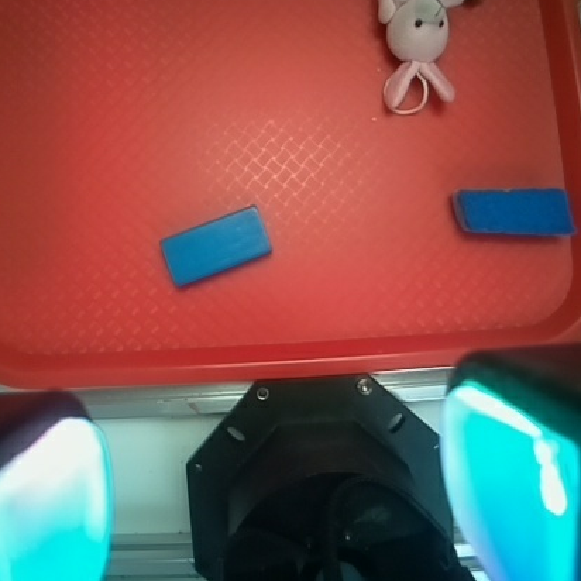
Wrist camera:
- Without touching the camera, which way should the blue sponge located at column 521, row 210 be moved sideways so that it's centred horizontally in the frame?
= left
- Is the blue sponge broader than 6.2 cm?
= nope
